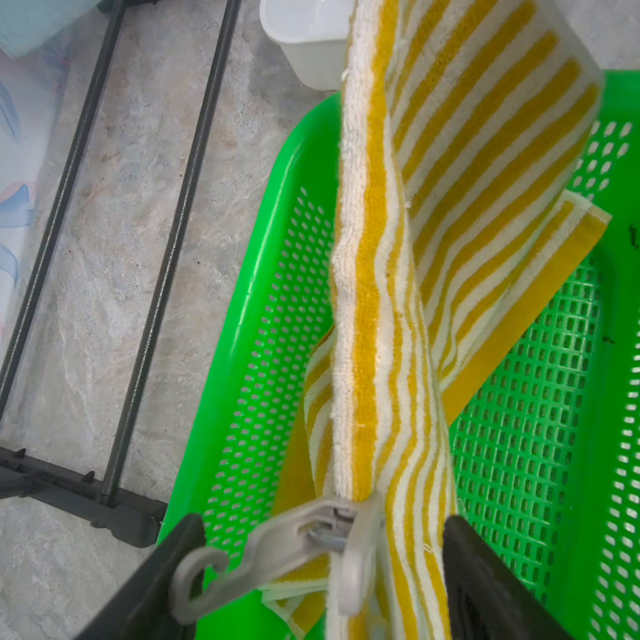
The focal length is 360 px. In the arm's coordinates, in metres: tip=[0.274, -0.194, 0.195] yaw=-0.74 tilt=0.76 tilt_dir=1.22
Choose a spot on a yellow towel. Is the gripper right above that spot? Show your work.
Yellow towel: at (471, 92)
Going straight down, the gripper lands at: (331, 528)
Error right in the image: about 0.047 m
Error up in the image: about 0.147 m
Image right, in the arm's axes = (cos(yaw), sin(yaw)) = (cos(-0.74), sin(-0.74)) = (0.738, -0.674)
Image up, in the arm's axes = (-sin(yaw), cos(yaw)) = (0.674, 0.738)
Move = error right * image right + error up * image up = 0.047 * (0.738, -0.674) + 0.147 * (0.674, 0.738) = (0.134, 0.077) m
Target = tip + move = (0.274, -0.194) + (0.134, 0.077) = (0.408, -0.117) m
Distance to move = sqrt(0.134^2 + 0.077^2) = 0.155 m
Lined up (within 0.02 m)? 0.155 >= 0.02, so no
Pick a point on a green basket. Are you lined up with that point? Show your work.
Green basket: at (634, 438)
Going straight down, the gripper lands at: (331, 528)
Error right in the image: about 0.126 m
Error up in the image: about 0.015 m
Image right, in the arm's axes = (cos(yaw), sin(yaw)) = (cos(-0.74), sin(-0.74)) = (0.738, -0.674)
Image up, in the arm's axes = (-sin(yaw), cos(yaw)) = (0.674, 0.738)
Move = error right * image right + error up * image up = 0.126 * (0.738, -0.674) + 0.015 * (0.674, 0.738) = (0.103, -0.074) m
Target = tip + move = (0.274, -0.194) + (0.103, -0.074) = (0.377, -0.268) m
Distance to move = sqrt(0.103^2 + (-0.074)^2) = 0.127 m
Lined up (within 0.02 m)? 0.127 >= 0.02, so no
